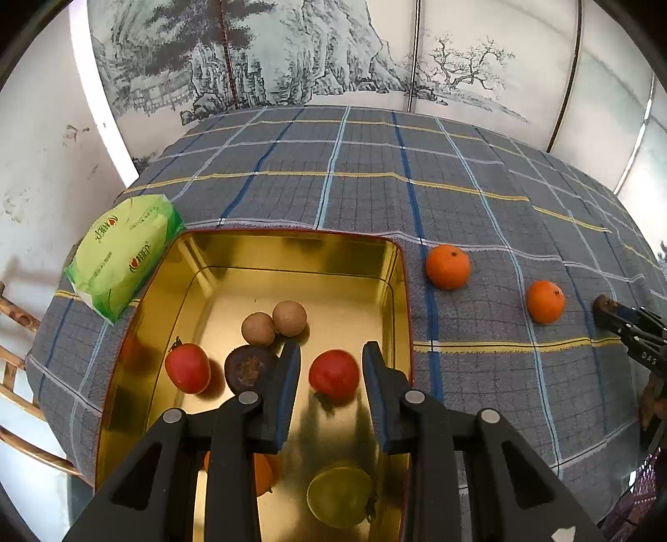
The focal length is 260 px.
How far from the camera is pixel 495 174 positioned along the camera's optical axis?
12.87 inches

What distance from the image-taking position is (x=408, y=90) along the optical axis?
534mm

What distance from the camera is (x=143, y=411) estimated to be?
0.133m

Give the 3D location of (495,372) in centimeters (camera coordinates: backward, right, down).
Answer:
(-15.8, 12.4, 6.7)

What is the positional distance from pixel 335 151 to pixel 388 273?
24.6 centimetres

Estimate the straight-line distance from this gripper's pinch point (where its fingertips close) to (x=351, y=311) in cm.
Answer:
6.7

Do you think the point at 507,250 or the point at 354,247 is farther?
the point at 507,250

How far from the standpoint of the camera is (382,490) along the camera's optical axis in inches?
4.66

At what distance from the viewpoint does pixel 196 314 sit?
0.631 feet

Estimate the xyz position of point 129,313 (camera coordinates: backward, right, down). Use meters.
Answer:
(-0.181, -0.185, 0.027)

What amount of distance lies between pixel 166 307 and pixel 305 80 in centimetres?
66.9

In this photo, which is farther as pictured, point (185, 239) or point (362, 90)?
point (362, 90)

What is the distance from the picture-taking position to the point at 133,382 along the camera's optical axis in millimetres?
127

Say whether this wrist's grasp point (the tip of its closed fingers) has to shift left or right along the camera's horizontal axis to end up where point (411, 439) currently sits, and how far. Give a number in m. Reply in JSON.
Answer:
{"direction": "right", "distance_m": 0.024}

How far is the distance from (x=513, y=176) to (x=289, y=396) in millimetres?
471

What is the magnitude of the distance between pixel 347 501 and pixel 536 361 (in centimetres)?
18.2

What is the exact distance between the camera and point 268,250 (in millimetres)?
194

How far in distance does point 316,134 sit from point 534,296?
40.0cm

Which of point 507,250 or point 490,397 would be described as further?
point 507,250

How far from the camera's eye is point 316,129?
0.408 metres

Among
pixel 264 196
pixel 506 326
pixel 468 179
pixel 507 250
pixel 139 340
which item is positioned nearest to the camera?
pixel 139 340

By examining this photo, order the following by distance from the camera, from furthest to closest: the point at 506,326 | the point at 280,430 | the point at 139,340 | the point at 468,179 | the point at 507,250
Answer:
the point at 468,179
the point at 507,250
the point at 506,326
the point at 139,340
the point at 280,430

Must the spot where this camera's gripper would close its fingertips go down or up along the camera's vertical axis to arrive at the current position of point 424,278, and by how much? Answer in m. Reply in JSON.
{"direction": "up", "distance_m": 0.039}

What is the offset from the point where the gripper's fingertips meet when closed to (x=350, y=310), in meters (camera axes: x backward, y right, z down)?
(-0.064, 0.014, -0.014)

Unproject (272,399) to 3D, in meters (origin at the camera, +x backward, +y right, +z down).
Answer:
(-0.078, -0.020, 0.039)

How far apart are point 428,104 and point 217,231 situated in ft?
2.282

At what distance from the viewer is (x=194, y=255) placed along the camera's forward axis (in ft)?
0.638
